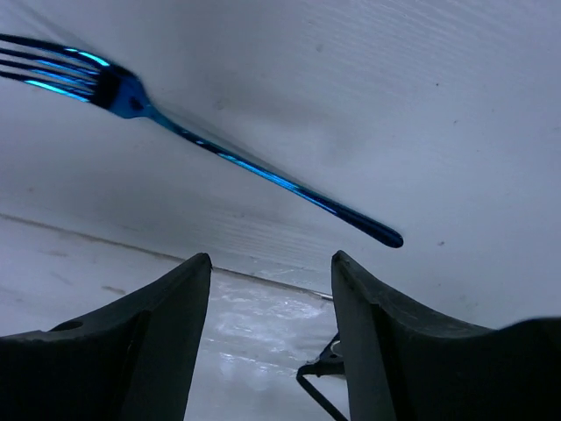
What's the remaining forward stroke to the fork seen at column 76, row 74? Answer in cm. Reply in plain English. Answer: Along the gripper's pointing direction, the fork seen at column 76, row 74 lies ahead of the fingertips by 6.1 cm.
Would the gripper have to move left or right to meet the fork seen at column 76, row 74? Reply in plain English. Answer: To grasp the fork seen at column 76, row 74, the jaws have to slide left.
